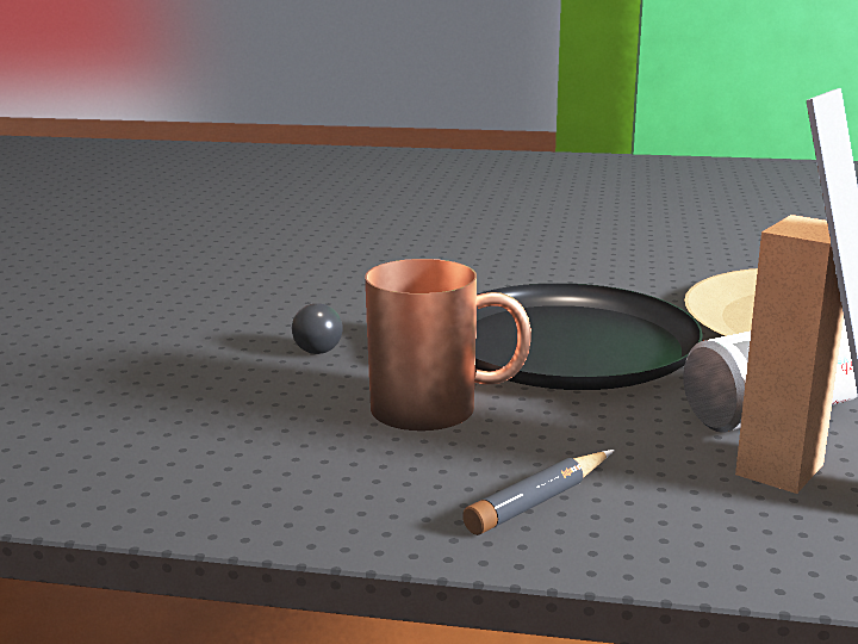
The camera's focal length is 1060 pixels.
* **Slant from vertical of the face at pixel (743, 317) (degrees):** 90
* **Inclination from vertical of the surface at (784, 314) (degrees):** 0
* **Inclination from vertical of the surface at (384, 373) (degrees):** 1
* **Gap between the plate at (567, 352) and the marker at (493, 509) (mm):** 91
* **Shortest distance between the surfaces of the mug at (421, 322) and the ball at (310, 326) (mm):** 81
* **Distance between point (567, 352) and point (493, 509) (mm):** 277
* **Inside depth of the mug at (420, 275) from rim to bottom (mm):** 100
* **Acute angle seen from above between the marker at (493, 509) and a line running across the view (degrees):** 42
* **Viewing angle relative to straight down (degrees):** 69
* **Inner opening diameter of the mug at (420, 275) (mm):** 78
